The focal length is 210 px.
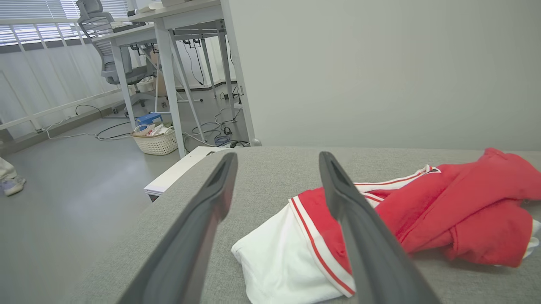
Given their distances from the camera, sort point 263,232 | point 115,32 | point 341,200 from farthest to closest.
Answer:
1. point 115,32
2. point 263,232
3. point 341,200

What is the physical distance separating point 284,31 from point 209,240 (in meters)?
0.639

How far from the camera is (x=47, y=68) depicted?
6.946ft

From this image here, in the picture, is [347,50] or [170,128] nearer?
[347,50]

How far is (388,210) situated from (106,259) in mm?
379

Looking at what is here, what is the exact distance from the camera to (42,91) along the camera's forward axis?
6.934ft

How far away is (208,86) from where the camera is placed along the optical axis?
113.36 inches

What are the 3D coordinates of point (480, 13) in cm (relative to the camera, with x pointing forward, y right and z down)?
(42.2, 46.3, -29.2)

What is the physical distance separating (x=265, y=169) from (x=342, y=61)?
396mm

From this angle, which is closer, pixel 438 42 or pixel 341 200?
pixel 341 200

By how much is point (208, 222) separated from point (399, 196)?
0.738ft

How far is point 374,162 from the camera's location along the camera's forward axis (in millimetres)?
378

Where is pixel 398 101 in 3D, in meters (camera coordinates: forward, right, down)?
(0.576, 0.364, -0.126)

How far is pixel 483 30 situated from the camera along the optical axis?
43.4cm

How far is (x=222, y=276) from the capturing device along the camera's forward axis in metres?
0.233

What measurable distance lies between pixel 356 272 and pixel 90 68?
3.554 meters

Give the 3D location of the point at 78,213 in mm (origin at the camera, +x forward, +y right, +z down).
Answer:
(1011, -977, 348)

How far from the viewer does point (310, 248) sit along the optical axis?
0.736 ft

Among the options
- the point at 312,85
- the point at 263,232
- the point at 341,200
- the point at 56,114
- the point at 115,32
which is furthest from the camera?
the point at 56,114

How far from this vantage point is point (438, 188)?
23.0 cm

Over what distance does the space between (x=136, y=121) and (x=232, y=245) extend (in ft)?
5.476

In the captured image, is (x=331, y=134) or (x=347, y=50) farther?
(x=331, y=134)

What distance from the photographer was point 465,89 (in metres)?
0.503
